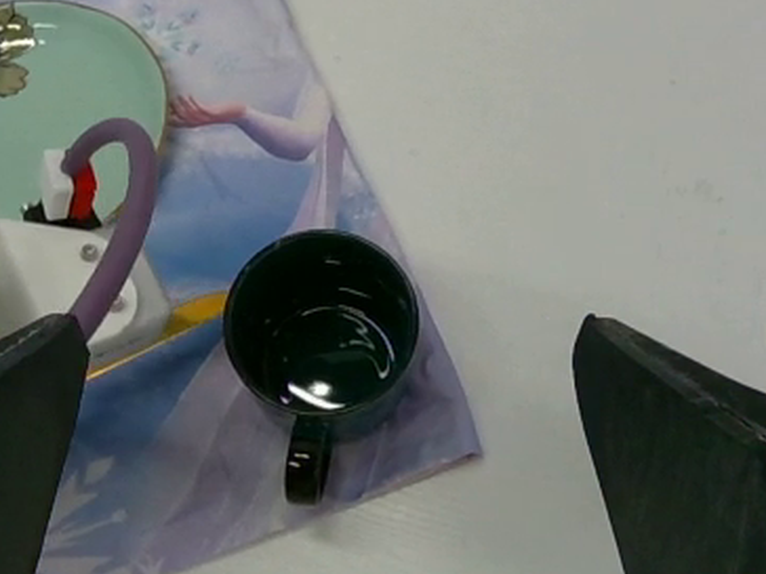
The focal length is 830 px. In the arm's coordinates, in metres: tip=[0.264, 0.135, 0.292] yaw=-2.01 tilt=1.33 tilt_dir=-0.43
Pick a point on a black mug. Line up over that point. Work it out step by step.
Black mug: pixel (323, 308)
Where the gripper would land: (363, 527)
Error right in the picture ≈ -0.019 m
Error up in the picture ≈ 0.109 m
Picture right, in the arm's axes = (cos(yaw), sin(yaw)) = (cos(-2.01), sin(-2.01)) = (-0.425, -0.905)
Picture up, in the arm's axes = (-sin(yaw), cos(yaw)) = (0.905, -0.425)
Move = error right * picture right + error up * picture up = -0.019 * (-0.425, -0.905) + 0.109 * (0.905, -0.425) = (0.107, -0.029) m
Goal = tip + move = (0.264, 0.135) + (0.107, -0.029) = (0.371, 0.106) m
Length of the move = sqrt(0.107^2 + (-0.029)^2) = 0.111 m
Already lined up (within 0.02 m)? 0.111 >= 0.02, so no
